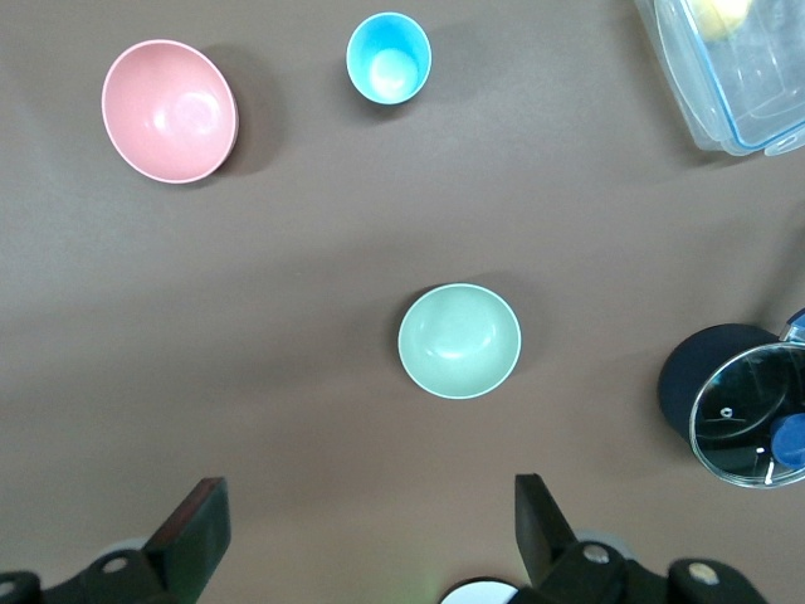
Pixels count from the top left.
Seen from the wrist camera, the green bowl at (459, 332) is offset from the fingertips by 8.0 cm to the right.
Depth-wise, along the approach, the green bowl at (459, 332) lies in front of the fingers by 42.1 cm.
